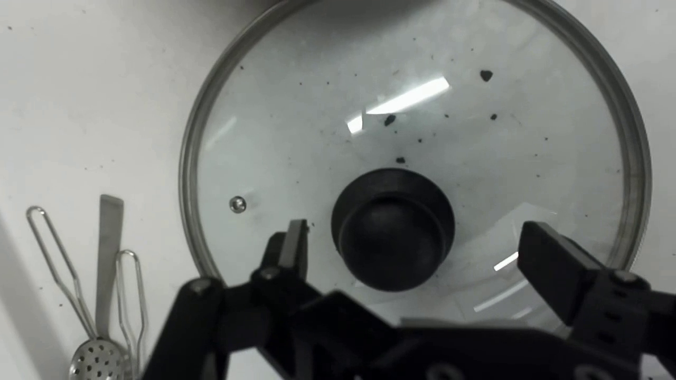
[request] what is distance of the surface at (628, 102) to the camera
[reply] Approx. 0.193m
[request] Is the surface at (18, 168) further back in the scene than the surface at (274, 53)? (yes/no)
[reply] Yes
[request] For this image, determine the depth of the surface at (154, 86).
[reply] Approx. 0.232m
